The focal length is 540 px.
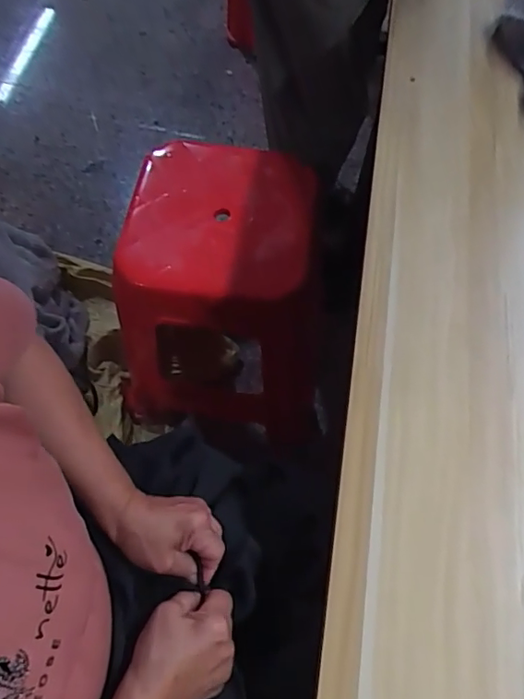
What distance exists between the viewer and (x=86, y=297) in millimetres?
1252

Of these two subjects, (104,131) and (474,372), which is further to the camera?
(104,131)

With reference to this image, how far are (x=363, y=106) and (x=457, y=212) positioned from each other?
1.356ft

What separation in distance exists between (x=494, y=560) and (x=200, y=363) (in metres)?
0.820

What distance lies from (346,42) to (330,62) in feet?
0.168

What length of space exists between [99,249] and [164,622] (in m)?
1.096

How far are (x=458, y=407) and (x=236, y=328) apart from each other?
422 mm

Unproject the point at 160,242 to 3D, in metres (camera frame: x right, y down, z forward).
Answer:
(-0.155, -0.163, 0.821)

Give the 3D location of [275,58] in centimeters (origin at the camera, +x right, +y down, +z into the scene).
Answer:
(2.3, -49.9, 91.7)

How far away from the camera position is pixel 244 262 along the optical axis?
0.799m

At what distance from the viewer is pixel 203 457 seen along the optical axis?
1.797ft

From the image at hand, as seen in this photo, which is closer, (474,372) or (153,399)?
(474,372)

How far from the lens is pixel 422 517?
1.538ft

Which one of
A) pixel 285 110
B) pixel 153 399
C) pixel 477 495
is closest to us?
pixel 477 495

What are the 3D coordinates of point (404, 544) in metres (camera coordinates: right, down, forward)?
(0.123, 0.168, 0.460)

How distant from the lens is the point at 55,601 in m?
0.307

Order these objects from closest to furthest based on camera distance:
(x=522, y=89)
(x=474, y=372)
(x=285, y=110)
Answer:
(x=474, y=372) < (x=522, y=89) < (x=285, y=110)

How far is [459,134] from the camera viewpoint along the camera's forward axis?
2.046ft

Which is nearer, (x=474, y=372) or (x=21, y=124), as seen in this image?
(x=474, y=372)

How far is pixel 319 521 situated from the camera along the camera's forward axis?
0.542m

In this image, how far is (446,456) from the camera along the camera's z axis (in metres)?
0.486

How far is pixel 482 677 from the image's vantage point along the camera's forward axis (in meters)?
0.409

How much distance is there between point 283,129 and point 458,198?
53.0cm
